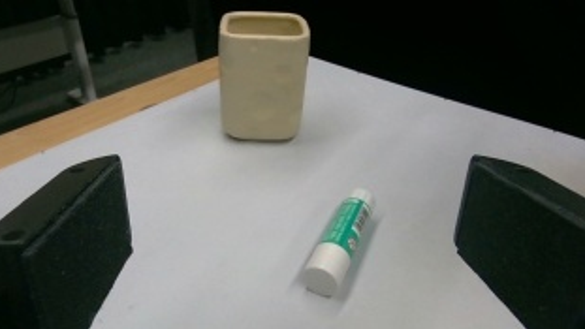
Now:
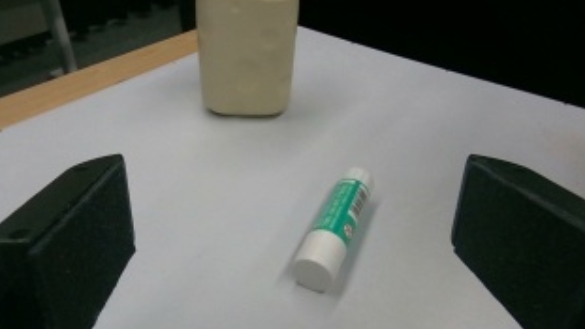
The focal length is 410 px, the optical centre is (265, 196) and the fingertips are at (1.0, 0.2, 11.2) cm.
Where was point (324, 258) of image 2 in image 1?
[331, 267]
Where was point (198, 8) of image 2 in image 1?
[220, 47]
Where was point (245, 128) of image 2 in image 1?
[260, 152]
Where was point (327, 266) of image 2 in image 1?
[334, 274]
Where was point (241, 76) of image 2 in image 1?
[257, 105]
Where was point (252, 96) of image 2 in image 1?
[267, 123]
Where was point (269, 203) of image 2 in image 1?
[282, 220]
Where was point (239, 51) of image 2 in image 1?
[256, 84]
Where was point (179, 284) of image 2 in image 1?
[198, 291]
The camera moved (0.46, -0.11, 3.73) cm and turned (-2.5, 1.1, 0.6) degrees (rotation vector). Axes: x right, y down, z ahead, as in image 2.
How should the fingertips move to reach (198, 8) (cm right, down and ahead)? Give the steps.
Match in image 1: (220, 47)
Lens distortion: small
Without the rotation = (220, 47) rotated by (2.5, -1.1, -0.6) degrees = (209, 27)
Parallax in y = 27 − 8 = 19 px
Pixels from centre = 27 − 196 = -169 px
Depth = (focal length × move down − pixels from centre × move ahead) ÷ parallax = (410 × (-0.11) − (-169) × 3.73) ÷ 19 = (-45.1 − (-630.37)) ÷ 19 = 585.27 ÷ 19 = 30.8 cm
Right of the camera = (x − centre x) × depth ÷ focal length = (198 − 265) × 30.8 ÷ 410 = -5.0 cm
Down from the camera = (y − centre y) × depth ÷ focal length = (8 − 196) × 30.8 ÷ 410 = -14.1 cm
Offset = (right, down, depth) − fingertips = (-5.0, -14.1, 30.8) − (1.0, 0.2, 11.2) = (-6.0, -14.3, 19.6) cm
Would closing now pinch that exact spot? no
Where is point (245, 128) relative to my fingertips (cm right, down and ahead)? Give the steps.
Match in image 1: (260, 152)
Lens distortion: small
Without the rotation = (260, 152) rotated by (2.5, -1.1, -0.6) degrees = (252, 134)
Parallax in x = 252 − 245 = 7 px, too small to triangulate
Estimated depth ≈ 36.7 cm
Right of the camera = (x − centre x) × depth ÷ focal length = (245 − 265) × 36.7 ÷ 410 = -1.8 cm
Down from the camera = (y − centre y) × depth ÷ focal length = (128 − 196) × 36.7 ÷ 410 = -6.1 cm
Offset = (right, down, depth) − fingertips = (-1.8, -6.1, 36.7) − (1.0, 0.2, 11.2) = (-2.8, -6.3, 25.5) cm
Would closing now pinch that exact spot? no
